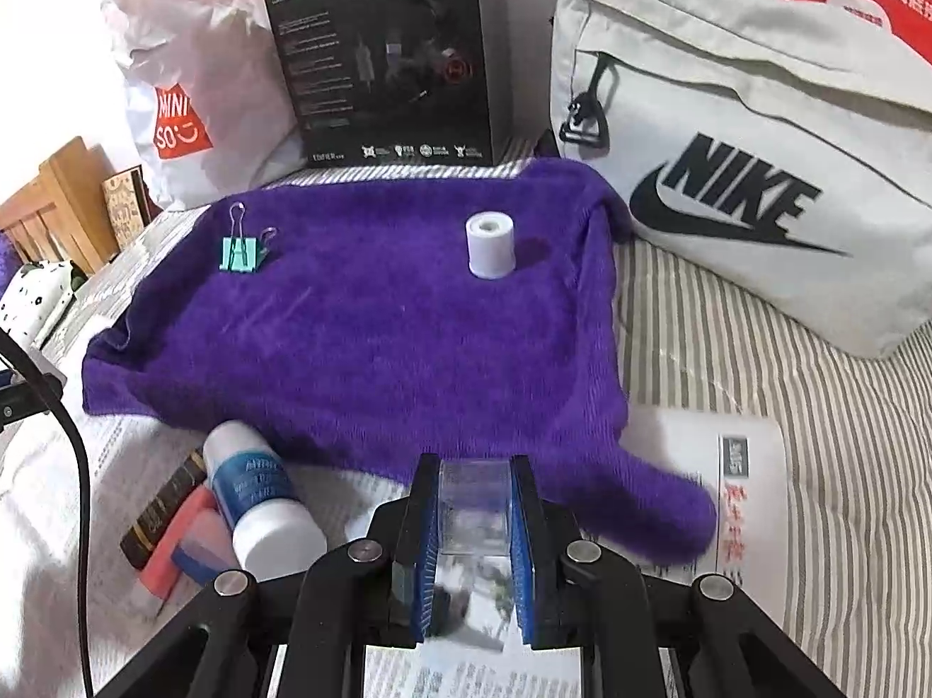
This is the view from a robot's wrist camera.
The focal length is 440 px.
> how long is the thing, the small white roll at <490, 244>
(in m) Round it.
~0.04 m
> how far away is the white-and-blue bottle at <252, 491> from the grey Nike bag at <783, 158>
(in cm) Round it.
~30 cm
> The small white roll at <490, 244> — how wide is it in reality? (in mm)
~28 mm
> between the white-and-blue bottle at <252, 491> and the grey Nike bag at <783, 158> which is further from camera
The grey Nike bag
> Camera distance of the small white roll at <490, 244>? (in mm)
~253 mm
